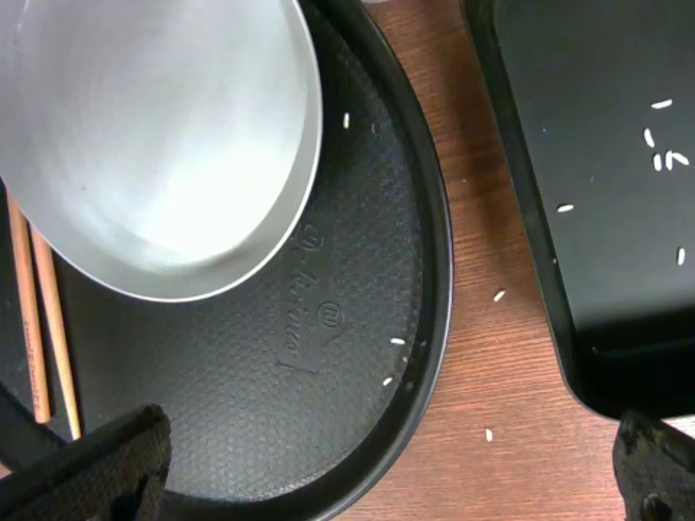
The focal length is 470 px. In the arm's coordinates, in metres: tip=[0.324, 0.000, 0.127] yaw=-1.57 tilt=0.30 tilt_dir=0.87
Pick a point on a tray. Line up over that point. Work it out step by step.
Tray: pixel (585, 60)
Spot straight below the gripper: (452, 279)
Gap right in the image ≈ 0.048 m
Gap up in the image ≈ 0.091 m
Image right, in the arm's axes = (cos(yaw), sin(yaw)) = (cos(-1.57), sin(-1.57)) = (0.001, -1.000)
Image up, in the arm's axes = (-sin(yaw), cos(yaw)) = (1.000, 0.001)
Move = gap right * image right + gap up * image up = 0.048 * (0.001, -1.000) + 0.091 * (1.000, 0.001) = (0.091, -0.048) m
Goal = tip + move = (0.324, 0.000) + (0.091, -0.048) = (0.415, -0.048) m
Distance to move = sqrt(0.091^2 + (-0.048)^2) = 0.103 m
Lined up already (within 0.02 m)? 0.103 >= 0.02, so no
